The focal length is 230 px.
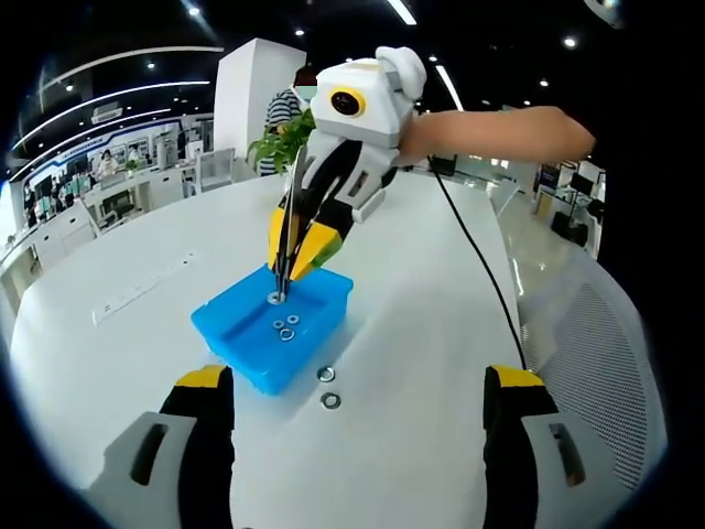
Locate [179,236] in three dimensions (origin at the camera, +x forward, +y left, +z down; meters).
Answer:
(0.474, 0.463, -0.074)

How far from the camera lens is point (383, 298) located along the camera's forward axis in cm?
34.9

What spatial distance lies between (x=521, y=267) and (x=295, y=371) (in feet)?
9.462

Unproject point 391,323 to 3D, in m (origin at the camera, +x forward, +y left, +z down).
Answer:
(0.303, -0.047, 0.078)

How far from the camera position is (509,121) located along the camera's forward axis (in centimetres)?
18.3

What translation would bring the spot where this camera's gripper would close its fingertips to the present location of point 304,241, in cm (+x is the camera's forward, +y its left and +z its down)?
(5.0, 4.1, -7.5)

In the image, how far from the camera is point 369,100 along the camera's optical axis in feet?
0.427

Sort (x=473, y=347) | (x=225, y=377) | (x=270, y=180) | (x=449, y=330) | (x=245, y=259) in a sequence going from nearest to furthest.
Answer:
(x=225, y=377), (x=473, y=347), (x=449, y=330), (x=245, y=259), (x=270, y=180)

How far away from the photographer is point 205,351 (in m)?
0.223

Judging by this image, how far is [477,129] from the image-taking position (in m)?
0.198

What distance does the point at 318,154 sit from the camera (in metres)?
0.185

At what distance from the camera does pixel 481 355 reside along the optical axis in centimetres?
25.4

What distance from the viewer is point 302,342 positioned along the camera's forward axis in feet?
0.705

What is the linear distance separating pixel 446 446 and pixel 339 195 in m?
0.243

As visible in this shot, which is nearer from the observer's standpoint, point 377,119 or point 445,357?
point 377,119

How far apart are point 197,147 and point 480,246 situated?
3570mm

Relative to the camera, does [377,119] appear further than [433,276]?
No

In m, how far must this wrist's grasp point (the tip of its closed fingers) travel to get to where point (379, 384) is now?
0.126

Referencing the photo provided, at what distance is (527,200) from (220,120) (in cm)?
652.6

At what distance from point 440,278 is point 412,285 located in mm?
65

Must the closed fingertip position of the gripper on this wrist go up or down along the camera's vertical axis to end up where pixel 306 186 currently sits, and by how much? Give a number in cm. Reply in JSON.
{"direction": "up", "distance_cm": 12.3}

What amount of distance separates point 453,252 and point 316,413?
445mm

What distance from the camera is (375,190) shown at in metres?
0.172

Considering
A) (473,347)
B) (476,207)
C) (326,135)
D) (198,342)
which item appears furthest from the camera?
(476,207)

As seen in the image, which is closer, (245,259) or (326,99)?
(326,99)

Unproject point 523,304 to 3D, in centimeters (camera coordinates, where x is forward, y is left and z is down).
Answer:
(34.5, -30.8, 7.4)

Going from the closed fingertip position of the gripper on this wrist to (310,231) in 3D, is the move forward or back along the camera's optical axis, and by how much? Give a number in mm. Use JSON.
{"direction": "forward", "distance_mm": 51}
